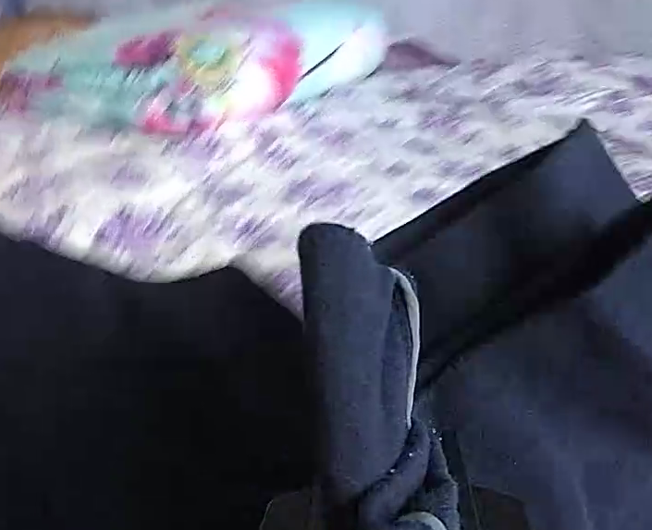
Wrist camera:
depth offset pixel column 338, row 94 relative to pixel column 131, row 134: 141 mm
deeper of pixel column 335, row 125 and pixel column 10, row 154: pixel column 335, row 125
pixel column 295, row 203/pixel column 4, row 148 closer to camera: pixel column 295, row 203
pixel column 311, row 92 depth from viewpoint: 594 mm
real distance pixel column 338, row 94 to pixel column 335, row 125: 111 mm
